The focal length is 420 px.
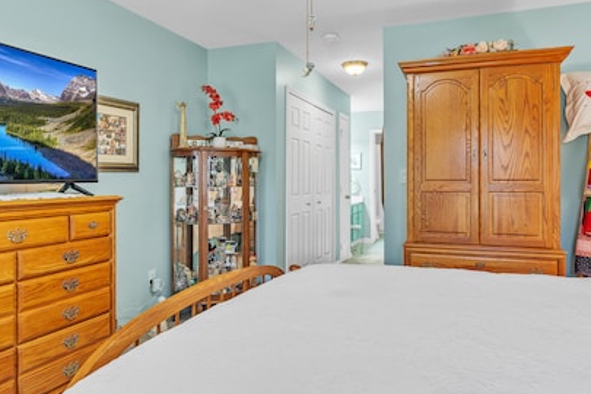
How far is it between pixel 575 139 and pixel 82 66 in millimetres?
3533

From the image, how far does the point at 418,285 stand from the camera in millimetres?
1550

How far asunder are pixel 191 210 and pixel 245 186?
514mm

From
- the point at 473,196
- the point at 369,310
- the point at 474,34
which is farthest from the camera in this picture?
the point at 474,34

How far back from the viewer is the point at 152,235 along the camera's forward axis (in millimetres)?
3544

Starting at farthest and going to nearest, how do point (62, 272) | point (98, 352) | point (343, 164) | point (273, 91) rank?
point (343, 164) > point (273, 91) > point (62, 272) > point (98, 352)

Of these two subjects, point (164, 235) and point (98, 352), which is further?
point (164, 235)

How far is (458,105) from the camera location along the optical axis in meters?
2.74

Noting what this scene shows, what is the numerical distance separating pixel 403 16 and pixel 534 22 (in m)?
1.00

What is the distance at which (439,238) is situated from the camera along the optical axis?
2818 millimetres

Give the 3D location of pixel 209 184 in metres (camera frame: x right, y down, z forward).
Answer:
(-0.74, -0.12, 3.64)

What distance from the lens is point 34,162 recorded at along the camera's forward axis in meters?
2.38

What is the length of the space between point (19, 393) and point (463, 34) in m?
3.70

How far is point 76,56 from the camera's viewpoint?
2.84 meters

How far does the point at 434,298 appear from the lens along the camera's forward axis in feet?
4.50

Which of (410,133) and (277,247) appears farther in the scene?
(277,247)

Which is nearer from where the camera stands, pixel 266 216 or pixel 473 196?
pixel 473 196

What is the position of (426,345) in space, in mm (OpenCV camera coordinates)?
(310, 347, 989)

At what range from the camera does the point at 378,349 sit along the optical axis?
968 millimetres

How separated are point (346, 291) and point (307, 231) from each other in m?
3.24

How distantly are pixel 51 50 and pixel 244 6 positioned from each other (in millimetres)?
1353

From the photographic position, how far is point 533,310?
124 cm

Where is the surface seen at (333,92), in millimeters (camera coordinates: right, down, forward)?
(517, -1423, 5557)
